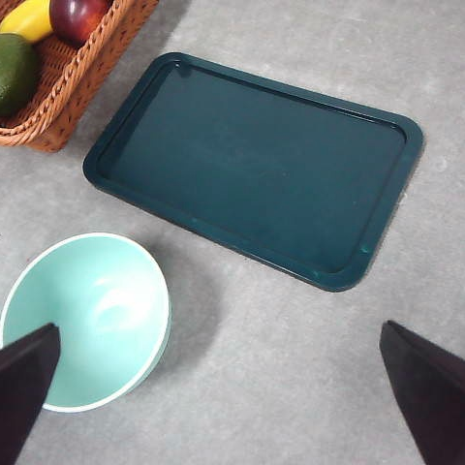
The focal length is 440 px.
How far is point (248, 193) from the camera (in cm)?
36.6
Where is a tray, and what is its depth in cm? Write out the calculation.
Pixel: (256, 165)
Endpoints: (126, 99), (392, 215)
Size in the image = sqrt((392 - 126)^2 + (215 - 99)^2) = 290 px
True size ≈ 26.8 cm
Depth = focal length * true size / size in the image = 440 * 26.8 / 290 = 40.7 cm
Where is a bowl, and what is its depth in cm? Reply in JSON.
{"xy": [87, 321], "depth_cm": 34.4}
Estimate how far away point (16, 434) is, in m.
0.102
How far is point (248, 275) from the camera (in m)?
0.341
